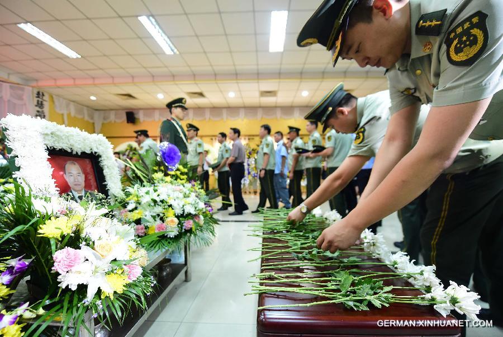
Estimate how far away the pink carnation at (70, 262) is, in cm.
60.1
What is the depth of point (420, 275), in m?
0.623
